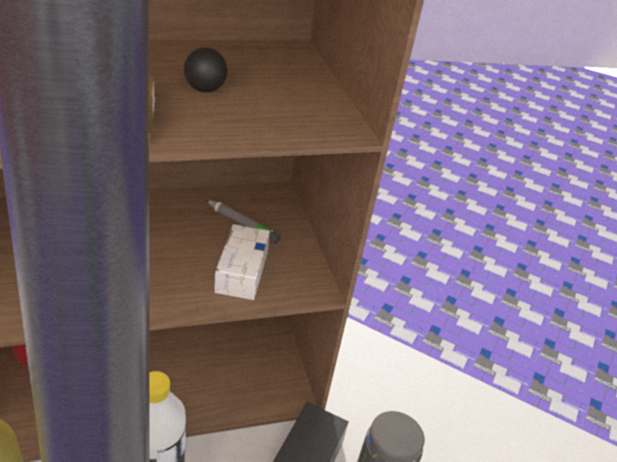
Camera distance of the ball near <205, 70>? Give it in centimetres. Return JSON. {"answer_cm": 57.7}
Which of these two is further from the camera: the spot at pixel <187, 398>, the box near <241, 262>? Return JSON. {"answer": "spot at pixel <187, 398>"}
The marker near <242, 219> closer than 200 cm to the lens? Return JSON. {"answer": true}
Out of the spot at pixel <0, 383> and the spot at pixel <356, 35>, which is closer in? Return JSON. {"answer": "spot at pixel <356, 35>"}
